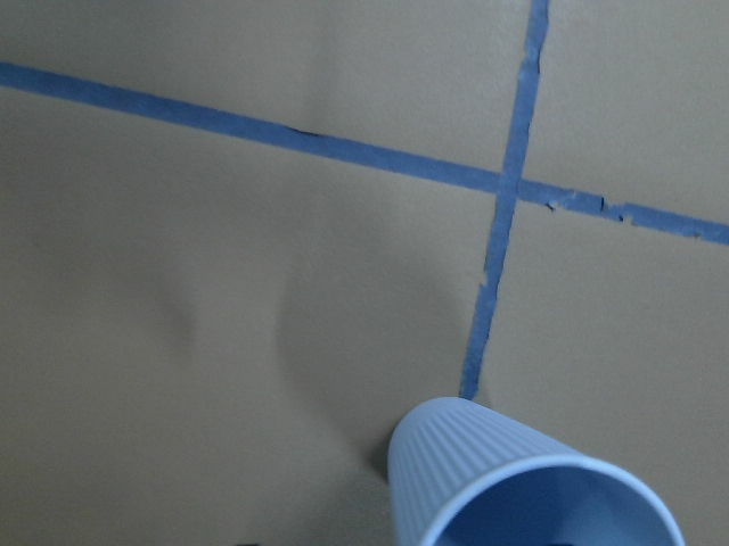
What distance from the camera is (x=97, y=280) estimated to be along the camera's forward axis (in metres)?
0.229

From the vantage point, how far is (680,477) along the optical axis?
0.265 meters

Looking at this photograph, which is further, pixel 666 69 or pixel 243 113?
pixel 666 69

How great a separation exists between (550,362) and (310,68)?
176mm

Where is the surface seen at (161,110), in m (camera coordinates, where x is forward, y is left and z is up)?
(0.229, 0.088, 0.071)

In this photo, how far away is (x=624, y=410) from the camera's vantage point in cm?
25.9

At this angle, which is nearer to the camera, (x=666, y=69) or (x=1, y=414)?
(x=1, y=414)

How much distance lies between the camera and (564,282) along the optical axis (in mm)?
252

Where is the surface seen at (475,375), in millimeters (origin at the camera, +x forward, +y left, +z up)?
(250, -52, -47)

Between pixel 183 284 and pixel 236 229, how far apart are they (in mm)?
34

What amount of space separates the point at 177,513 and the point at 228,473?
29mm

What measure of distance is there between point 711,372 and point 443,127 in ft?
0.593

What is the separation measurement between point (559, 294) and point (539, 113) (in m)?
0.085

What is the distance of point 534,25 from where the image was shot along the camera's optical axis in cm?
24.3

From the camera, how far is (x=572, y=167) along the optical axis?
250mm

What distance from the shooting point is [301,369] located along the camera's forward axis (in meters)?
0.240

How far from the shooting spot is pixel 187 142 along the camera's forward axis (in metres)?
0.230

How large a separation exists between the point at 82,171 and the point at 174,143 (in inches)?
1.59

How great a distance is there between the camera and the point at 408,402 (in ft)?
0.810

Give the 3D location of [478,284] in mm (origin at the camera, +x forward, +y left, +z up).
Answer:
(248, -53, -4)
